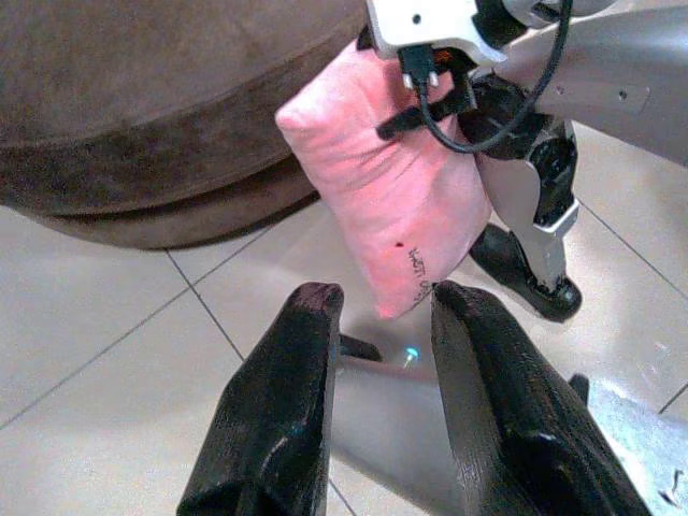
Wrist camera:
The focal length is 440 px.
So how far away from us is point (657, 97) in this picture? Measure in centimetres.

27.3 cm

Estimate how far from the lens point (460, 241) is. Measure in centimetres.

55.7 cm

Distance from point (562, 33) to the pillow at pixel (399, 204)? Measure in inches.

8.6 in

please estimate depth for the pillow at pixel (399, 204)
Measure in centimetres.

44.9 cm

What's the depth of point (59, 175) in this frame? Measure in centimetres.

41.2 cm

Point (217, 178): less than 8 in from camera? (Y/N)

N

